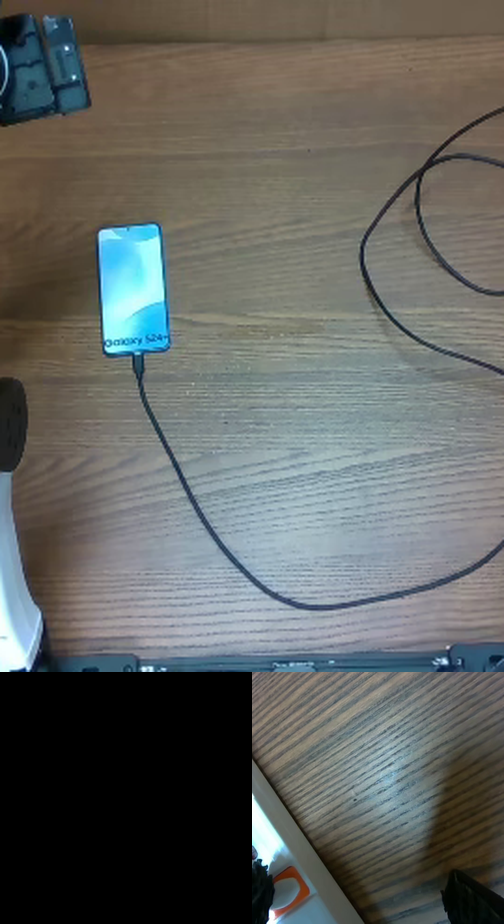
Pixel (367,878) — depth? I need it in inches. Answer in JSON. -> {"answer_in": 4.5}
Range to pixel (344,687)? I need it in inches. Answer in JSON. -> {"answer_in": 4.3}
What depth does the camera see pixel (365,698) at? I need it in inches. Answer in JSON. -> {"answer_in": 4.2}
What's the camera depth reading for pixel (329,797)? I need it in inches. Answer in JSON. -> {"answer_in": 4.6}
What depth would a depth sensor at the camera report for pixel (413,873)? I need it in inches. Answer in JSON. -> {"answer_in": 4.3}
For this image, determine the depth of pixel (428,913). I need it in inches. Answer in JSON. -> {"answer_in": 4.3}
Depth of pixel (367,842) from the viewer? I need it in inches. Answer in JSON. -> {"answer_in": 4.5}
